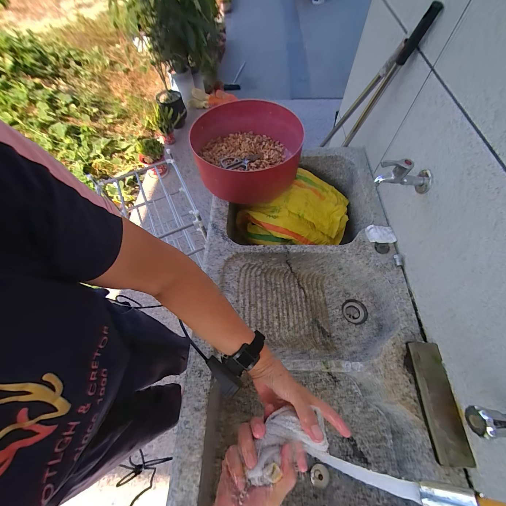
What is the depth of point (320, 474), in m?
0.545
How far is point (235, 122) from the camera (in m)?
0.661
